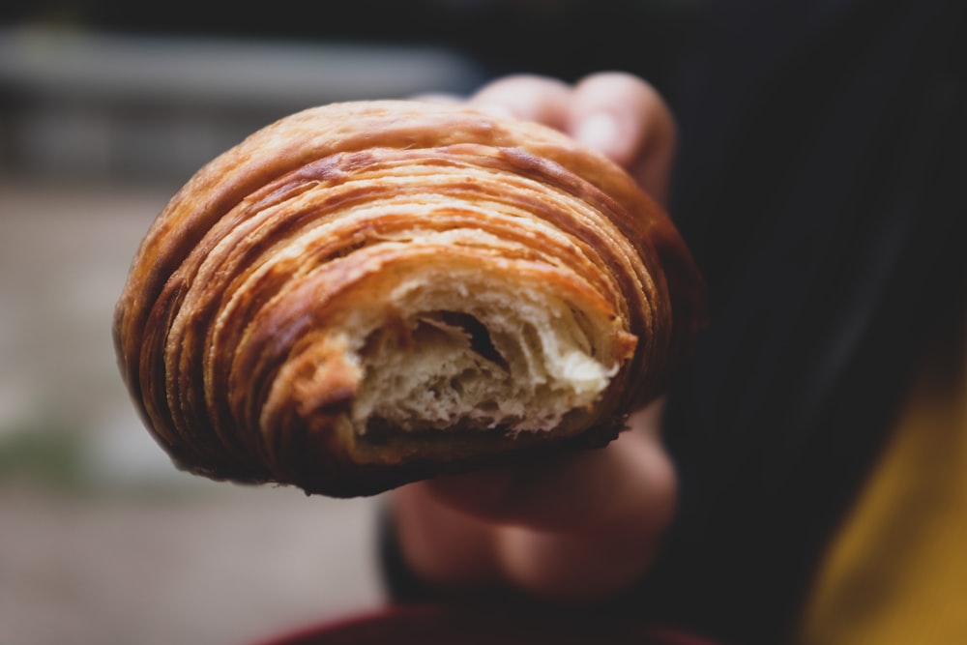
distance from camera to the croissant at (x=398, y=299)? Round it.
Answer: 22 centimeters
